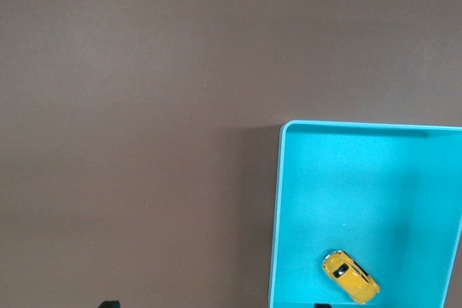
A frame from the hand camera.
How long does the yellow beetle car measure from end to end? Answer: 94 millimeters
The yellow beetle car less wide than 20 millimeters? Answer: No
